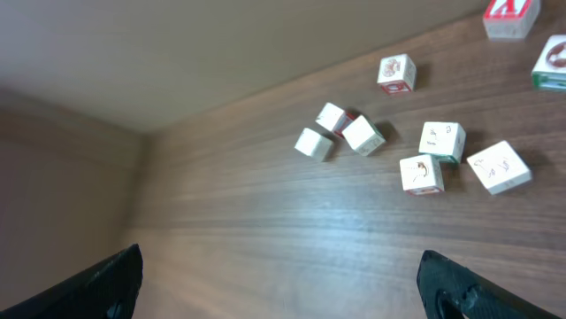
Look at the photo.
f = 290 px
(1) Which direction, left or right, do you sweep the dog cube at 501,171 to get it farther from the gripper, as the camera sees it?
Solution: right
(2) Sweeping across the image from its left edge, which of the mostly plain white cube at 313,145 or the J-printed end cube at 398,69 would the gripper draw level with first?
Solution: the mostly plain white cube
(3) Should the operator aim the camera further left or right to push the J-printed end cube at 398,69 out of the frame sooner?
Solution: left
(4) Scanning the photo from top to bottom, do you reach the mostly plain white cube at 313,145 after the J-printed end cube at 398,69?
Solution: yes
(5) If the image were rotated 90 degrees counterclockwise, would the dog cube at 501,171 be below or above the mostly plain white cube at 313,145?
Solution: above
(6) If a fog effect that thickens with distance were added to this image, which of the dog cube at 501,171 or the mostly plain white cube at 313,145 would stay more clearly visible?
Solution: the dog cube
